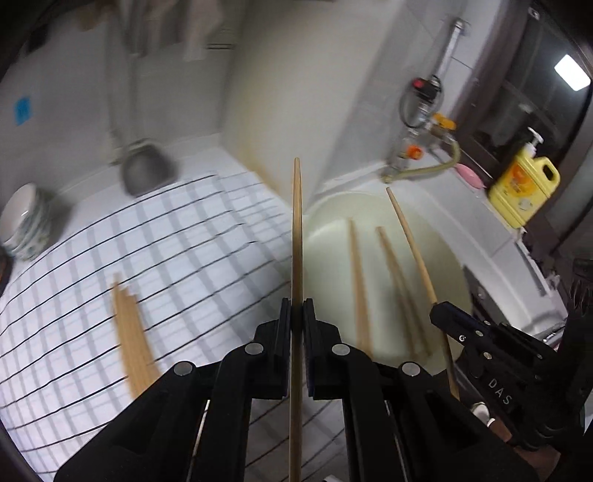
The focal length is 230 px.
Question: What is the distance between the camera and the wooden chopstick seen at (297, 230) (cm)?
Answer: 15.7 centimeters

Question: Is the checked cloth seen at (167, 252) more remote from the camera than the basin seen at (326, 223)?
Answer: no

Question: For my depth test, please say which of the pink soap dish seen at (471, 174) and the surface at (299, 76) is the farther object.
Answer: the pink soap dish seen at (471, 174)

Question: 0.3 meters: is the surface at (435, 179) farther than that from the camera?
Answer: yes

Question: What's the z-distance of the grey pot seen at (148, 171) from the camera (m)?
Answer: 0.300 meters

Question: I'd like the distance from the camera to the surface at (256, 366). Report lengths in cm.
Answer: 7.1 centimeters

